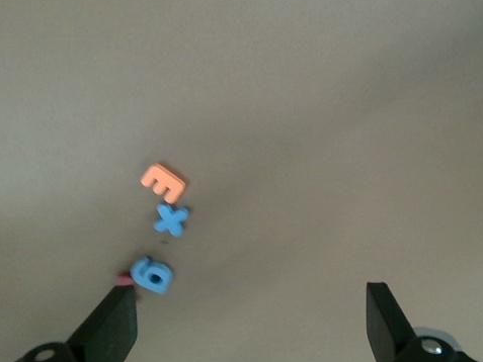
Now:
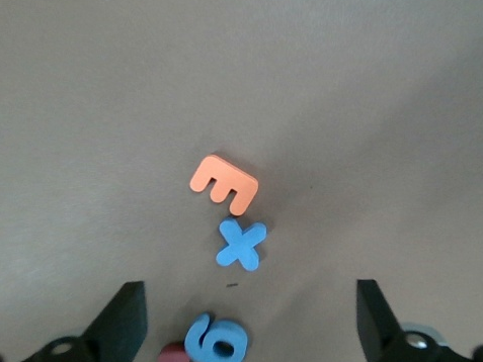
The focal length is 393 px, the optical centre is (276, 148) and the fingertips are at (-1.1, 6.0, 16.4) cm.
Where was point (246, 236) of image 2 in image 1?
[175, 215]
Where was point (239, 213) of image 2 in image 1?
[171, 202]
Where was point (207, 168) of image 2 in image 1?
[151, 172]
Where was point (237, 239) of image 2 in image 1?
[168, 216]
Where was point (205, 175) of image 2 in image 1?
[150, 176]
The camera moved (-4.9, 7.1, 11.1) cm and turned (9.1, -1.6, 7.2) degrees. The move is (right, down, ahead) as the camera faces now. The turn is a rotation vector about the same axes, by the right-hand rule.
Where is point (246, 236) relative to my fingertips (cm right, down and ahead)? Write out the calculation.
In image 1: (175, 215)
Lens distortion: small
Without the rotation = (175, 215) rotated by (-9.1, 1.6, -7.2) degrees = (196, 293)
Shift in y = 293 − 236 = 57 px
Pixels from centre = 293 − 148 = 145 px
Depth = (focal length × move down − pixels from centre × move ahead) / shift = (393 × 7.1 − 145 × 11.1) / 57 = (2790.3 − 1609.5) / 57 = 1180.8 / 57 = 20.7 cm
Right of the camera = (x − centre x) × depth / focal length = (246 − 276) × 20.7 / 393 = -1.6 cm
Down from the camera = (y − centre y) × depth / focal length = (236 − 148) × 20.7 / 393 = 4.6 cm
From the fingertips = (right, down, depth) − fingertips = (-1.6, 4.6, 20.7) − (-1.1, 6.0, 16.4) = (-0.5, -1.4, 4.3) cm
Is that point where the fingertips would close? no
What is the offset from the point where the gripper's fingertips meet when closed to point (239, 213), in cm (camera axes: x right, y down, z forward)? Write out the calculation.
In image 1: (171, 202)
Lens distortion: small
Without the rotation = (171, 202) rotated by (-9.1, 1.6, -7.2) degrees = (191, 279)
Shift in y = 279 − 213 = 66 px
Pixels from centre = 279 − 148 = 131 px
Depth = (focal length × move down − pixels from centre × move ahead) / shift = (393 × 7.1 − 131 × 11.1) / 66 = (2790.3 − 1454.1) / 66 = 1336.2 / 66 = 20.2 cm
Right of the camera = (x − centre x) × depth / focal length = (239 − 276) × 20.2 / 393 = -1.9 cm
Down from the camera = (y − centre y) × depth / focal length = (213 − 148) × 20.2 / 393 = 3.3 cm
From the fingertips = (right, down, depth) − fingertips = (-1.9, 3.3, 20.2) − (-1.1, 6.0, 16.4) = (-0.8, -2.7, 3.8) cm
Is that point where the fingertips would close? no
